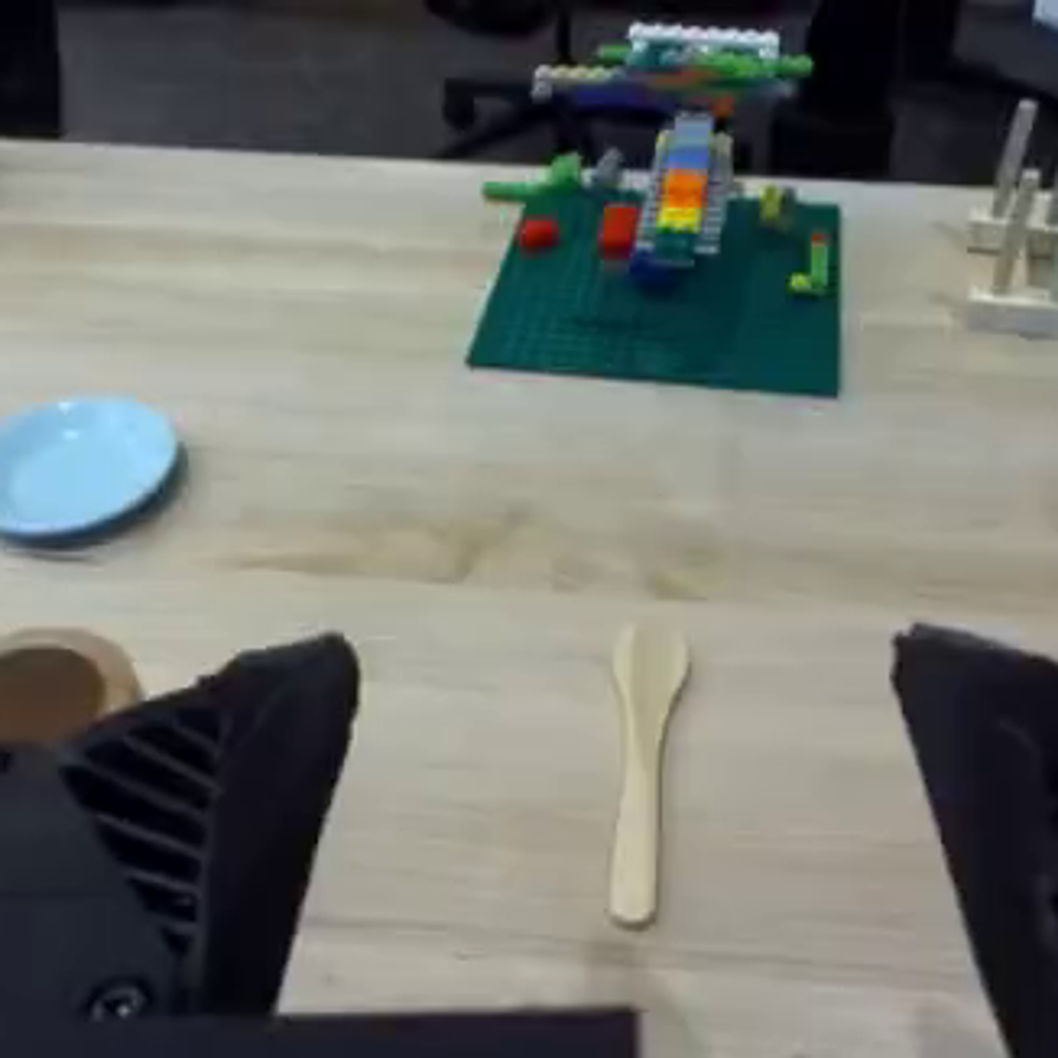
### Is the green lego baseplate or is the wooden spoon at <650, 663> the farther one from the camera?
The green lego baseplate

